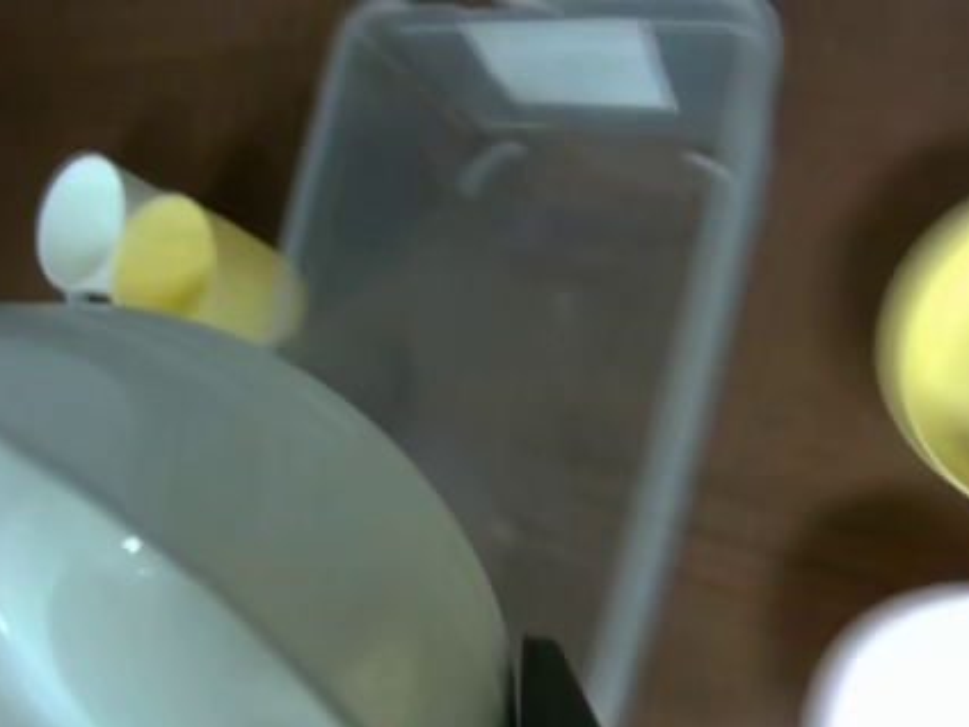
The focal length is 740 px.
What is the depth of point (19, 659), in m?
0.143
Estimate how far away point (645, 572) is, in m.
0.341
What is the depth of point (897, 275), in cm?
30.5
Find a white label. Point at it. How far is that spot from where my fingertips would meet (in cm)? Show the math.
Where the fingertips would meet: pixel (483, 681), depth ≈ 9.5 cm
White label: pixel (561, 60), depth ≈ 31.7 cm
Forward = object depth - fingertip depth = 31.7 - 9.5 = 22.2 cm
Right of the fingertips ≈ 3.3 cm
Down from the fingertips ≈ -18.4 cm
Distance = √(forward² + right² + down²) = √(22.2² + 3.3² + (-18.4)²) = 29.0 cm
